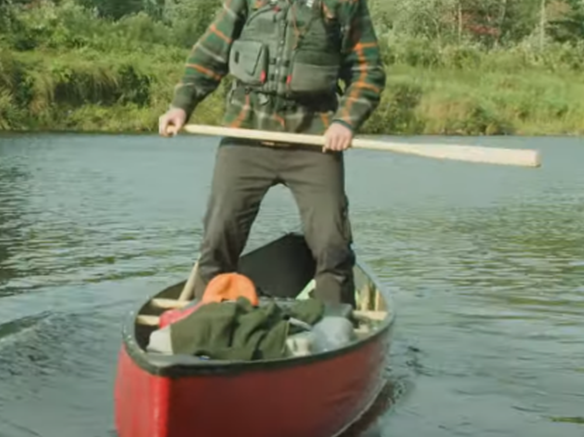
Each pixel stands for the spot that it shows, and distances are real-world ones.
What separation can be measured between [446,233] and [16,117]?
2431 centimetres

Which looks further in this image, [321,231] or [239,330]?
[321,231]

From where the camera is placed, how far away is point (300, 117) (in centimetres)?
651

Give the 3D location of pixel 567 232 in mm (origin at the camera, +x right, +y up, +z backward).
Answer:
(3108, -153, -15683)

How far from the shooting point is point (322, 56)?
6479mm

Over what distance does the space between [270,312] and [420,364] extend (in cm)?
266

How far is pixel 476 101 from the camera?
4268 cm

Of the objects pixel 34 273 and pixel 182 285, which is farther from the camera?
pixel 34 273

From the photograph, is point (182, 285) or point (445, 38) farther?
point (445, 38)

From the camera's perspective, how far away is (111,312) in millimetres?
9131

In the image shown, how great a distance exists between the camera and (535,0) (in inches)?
2562

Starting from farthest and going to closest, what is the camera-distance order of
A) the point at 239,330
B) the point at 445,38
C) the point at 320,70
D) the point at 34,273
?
the point at 445,38
the point at 34,273
the point at 320,70
the point at 239,330

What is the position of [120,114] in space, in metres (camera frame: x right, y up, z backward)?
(-5.08, 3.09, -39.60)

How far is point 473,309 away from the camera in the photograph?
9.93 m

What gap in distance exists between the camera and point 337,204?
6.51 meters

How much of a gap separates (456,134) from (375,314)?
35515 mm

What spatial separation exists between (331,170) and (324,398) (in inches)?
50.2

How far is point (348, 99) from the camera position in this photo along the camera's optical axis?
653 centimetres

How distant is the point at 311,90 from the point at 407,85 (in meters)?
36.7

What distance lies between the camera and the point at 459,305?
10106mm

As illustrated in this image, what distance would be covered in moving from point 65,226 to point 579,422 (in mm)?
8577

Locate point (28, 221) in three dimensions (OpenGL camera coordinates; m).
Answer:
(-2.91, -0.04, -14.71)

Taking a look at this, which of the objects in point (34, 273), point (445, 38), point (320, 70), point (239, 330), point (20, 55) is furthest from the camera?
point (445, 38)
